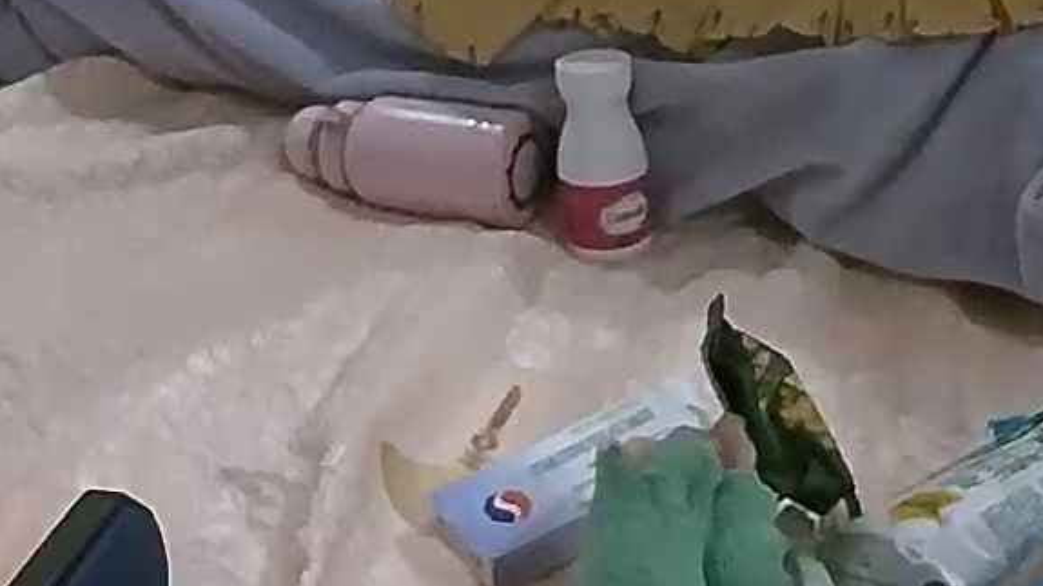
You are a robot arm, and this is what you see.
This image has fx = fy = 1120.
If the camera focused exactly on the white tube, would the white pill bottle at [603, 182] be blurred because it lies in front of the focus or behind the focus?

behind the focus

Someone faces the lens and wants the white tube. Starting from the white pill bottle at [603, 182], which way should they reach, their left or right?

left

In a depth map where nearer surfaces are rendered brighter, which of the white tube or the pink bottle at [418, 155] would appear darker?

the pink bottle

If you flipped this picture across its horizontal axis, on which side of the white tube would the pink bottle at [418, 155] be: left or right?

left

Of the dark snack packet at [780, 409] or the white pill bottle at [603, 182], which one would someone be wrong to call the one on the right in this photo?

the white pill bottle

If a printer prints this photo starting from its bottom edge, which of the white pill bottle at [603, 182] or the white tube gets printed first?

the white tube

